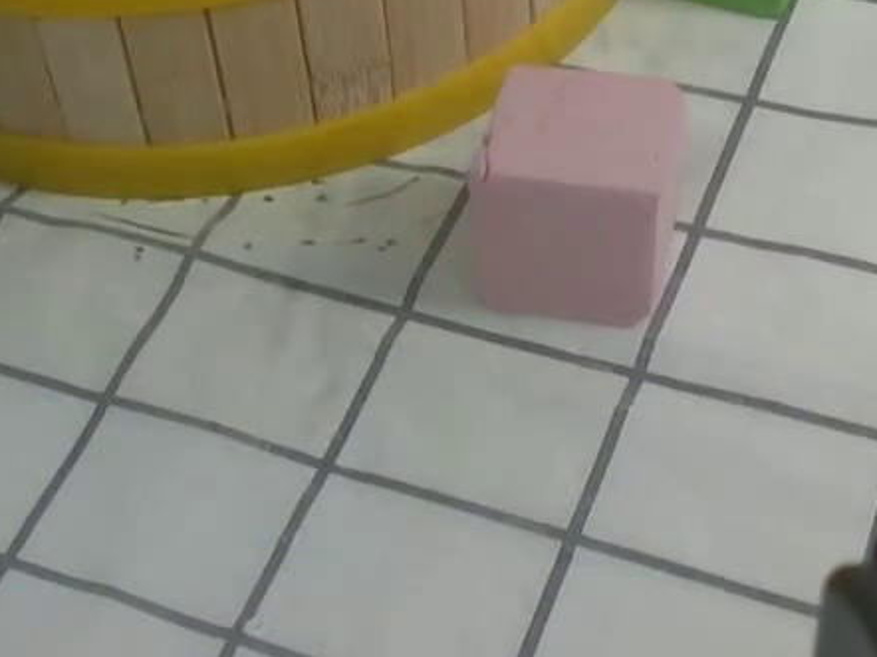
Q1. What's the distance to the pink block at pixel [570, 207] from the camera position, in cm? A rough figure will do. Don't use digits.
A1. thirty-three centimetres

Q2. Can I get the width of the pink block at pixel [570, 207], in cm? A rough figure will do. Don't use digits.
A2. four centimetres

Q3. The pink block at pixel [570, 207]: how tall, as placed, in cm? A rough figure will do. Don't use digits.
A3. four centimetres

